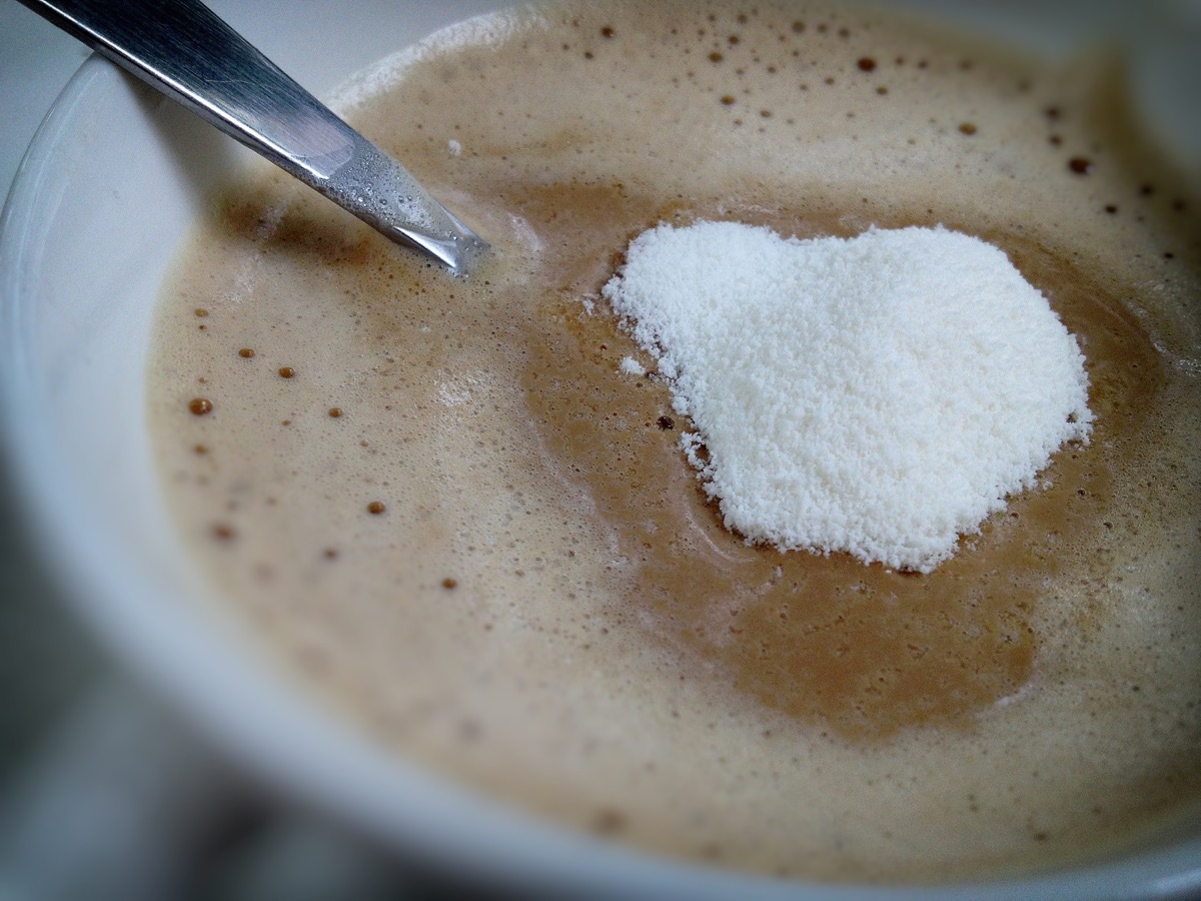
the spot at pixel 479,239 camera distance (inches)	4.3
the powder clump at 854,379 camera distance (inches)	3.9
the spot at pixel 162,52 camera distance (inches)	3.8
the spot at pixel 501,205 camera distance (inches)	4.5
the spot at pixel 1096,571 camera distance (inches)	3.9
